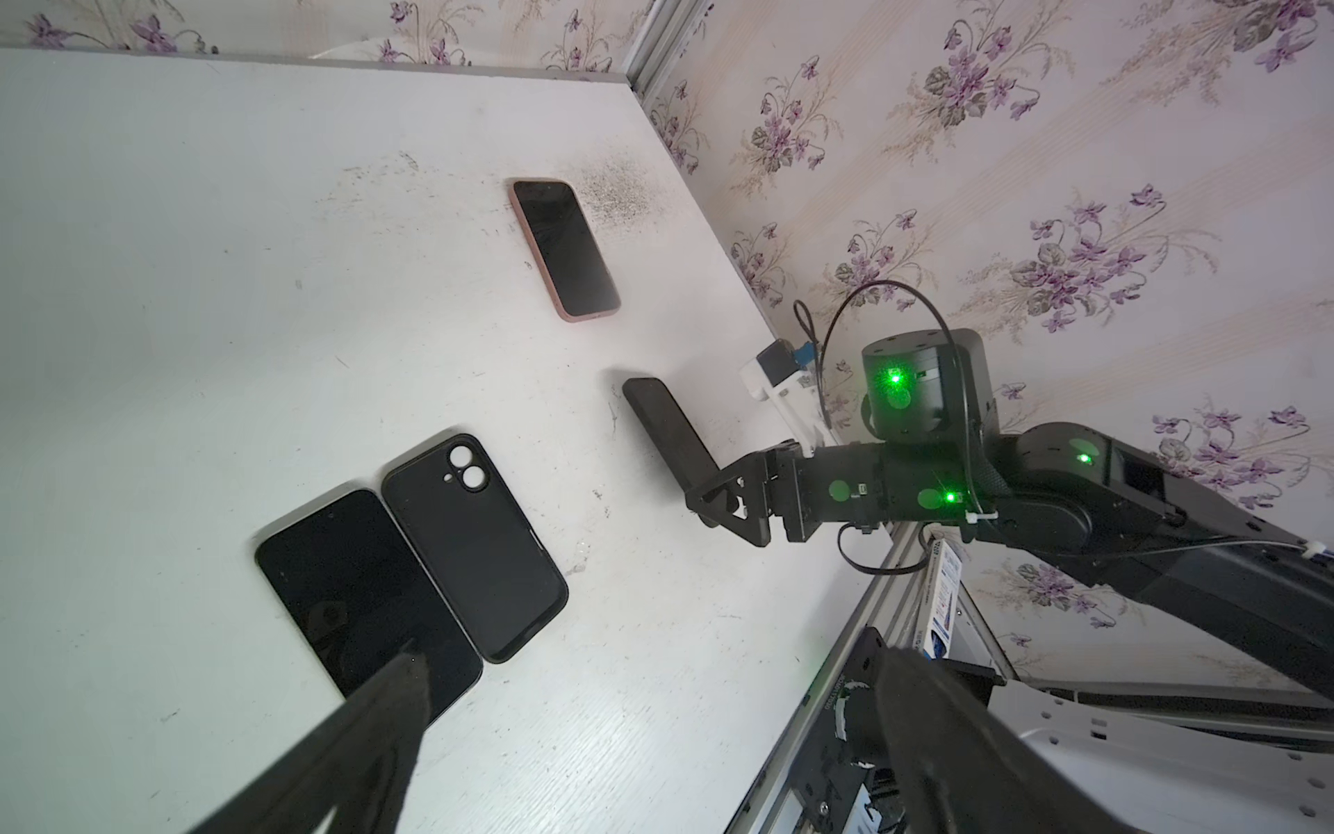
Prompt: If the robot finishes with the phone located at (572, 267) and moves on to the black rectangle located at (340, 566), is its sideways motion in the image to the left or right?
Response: left

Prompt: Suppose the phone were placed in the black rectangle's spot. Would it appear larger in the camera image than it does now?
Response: yes

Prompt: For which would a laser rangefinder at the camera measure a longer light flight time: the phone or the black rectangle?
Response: the phone

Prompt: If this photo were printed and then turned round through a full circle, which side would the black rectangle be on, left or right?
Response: left

